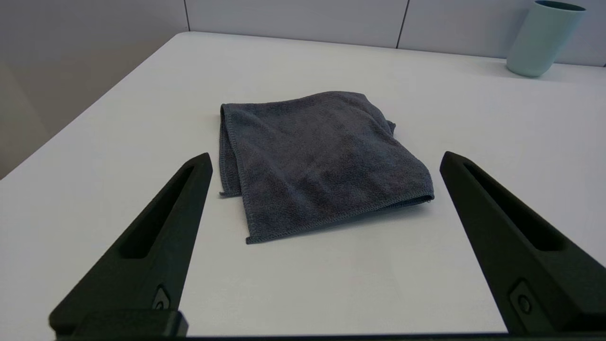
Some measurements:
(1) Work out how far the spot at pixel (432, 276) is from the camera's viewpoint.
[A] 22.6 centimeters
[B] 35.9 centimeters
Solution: A
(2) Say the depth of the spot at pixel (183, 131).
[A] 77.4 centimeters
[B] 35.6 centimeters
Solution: B
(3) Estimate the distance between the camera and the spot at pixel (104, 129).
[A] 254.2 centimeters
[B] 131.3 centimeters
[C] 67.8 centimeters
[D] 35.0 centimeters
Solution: D
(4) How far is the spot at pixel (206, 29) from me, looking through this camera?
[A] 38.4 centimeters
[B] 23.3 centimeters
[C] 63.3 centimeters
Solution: C
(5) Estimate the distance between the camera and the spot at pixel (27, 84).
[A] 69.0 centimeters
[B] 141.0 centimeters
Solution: A
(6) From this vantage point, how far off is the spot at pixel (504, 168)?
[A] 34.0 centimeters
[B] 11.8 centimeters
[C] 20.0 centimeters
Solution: A
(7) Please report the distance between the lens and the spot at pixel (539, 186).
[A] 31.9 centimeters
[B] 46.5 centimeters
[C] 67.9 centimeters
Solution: A
